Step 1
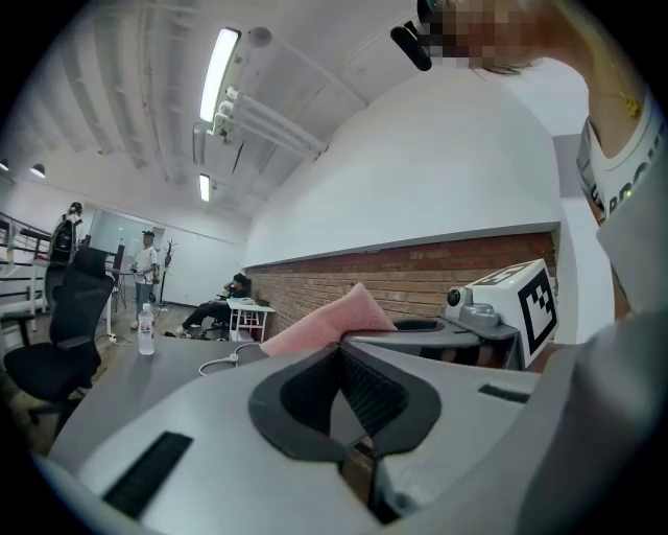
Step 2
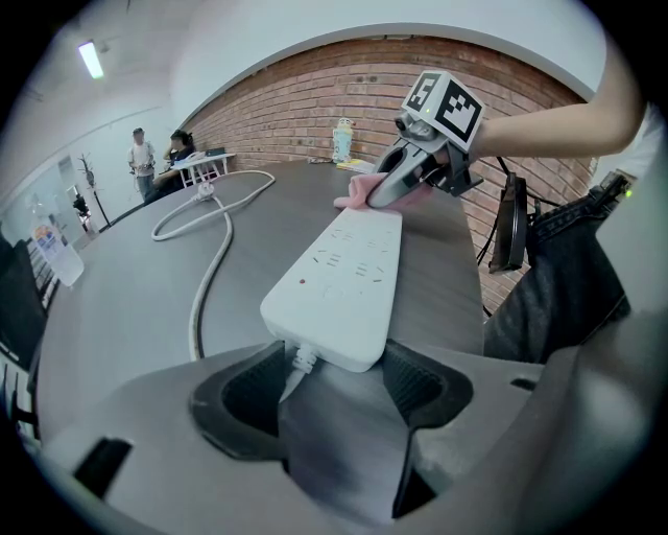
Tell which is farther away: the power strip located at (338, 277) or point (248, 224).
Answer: point (248, 224)
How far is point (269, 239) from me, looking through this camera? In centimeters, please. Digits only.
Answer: 20
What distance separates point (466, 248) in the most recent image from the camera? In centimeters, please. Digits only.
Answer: 24
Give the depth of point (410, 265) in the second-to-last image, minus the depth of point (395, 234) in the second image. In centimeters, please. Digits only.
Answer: 69
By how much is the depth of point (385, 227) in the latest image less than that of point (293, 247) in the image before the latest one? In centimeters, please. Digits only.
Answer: 163
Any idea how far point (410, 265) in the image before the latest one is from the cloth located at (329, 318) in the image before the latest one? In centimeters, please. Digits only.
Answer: 88
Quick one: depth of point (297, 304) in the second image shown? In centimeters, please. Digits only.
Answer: 10
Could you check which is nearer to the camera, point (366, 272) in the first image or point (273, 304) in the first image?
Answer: point (366, 272) in the first image
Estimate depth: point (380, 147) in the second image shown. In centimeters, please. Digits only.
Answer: 67
